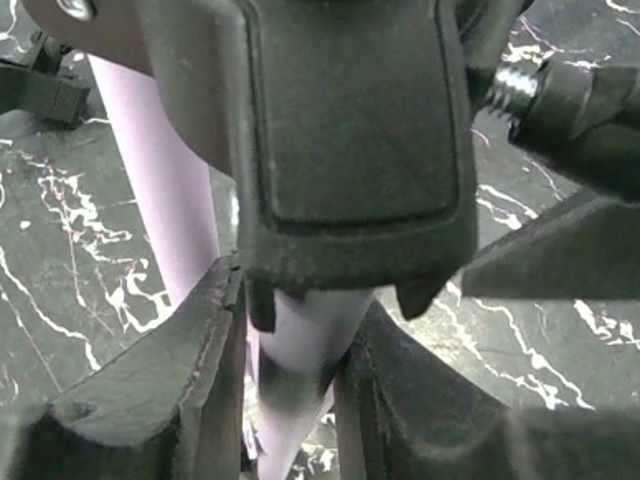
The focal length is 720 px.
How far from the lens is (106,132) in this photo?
43.7 cm

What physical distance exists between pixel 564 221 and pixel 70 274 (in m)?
0.292

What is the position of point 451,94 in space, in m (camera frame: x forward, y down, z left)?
(0.074, -0.015, -0.014)

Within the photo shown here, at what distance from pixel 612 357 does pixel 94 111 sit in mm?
336

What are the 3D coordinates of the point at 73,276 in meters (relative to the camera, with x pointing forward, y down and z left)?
(0.394, 0.020, 0.137)

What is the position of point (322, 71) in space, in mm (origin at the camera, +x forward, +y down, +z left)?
(72, -17, 0)

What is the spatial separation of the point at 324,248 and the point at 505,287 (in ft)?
0.476

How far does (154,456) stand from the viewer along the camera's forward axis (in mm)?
62

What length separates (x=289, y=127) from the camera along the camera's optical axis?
7.1 centimetres

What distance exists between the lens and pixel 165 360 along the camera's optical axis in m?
0.093

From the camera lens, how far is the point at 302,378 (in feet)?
0.399

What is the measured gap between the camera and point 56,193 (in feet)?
1.367

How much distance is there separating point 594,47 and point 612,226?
13.60 inches

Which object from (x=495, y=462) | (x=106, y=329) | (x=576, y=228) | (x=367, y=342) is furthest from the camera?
(x=106, y=329)

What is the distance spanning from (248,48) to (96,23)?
0.028 m

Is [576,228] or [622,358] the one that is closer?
[576,228]

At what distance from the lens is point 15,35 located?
469 mm

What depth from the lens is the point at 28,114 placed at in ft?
1.445

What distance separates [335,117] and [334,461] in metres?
0.308

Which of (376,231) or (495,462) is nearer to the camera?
(495,462)

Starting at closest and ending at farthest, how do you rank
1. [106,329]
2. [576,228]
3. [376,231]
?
[376,231] < [576,228] < [106,329]

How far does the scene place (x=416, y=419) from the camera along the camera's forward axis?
0.073 m

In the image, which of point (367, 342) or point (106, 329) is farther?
point (106, 329)
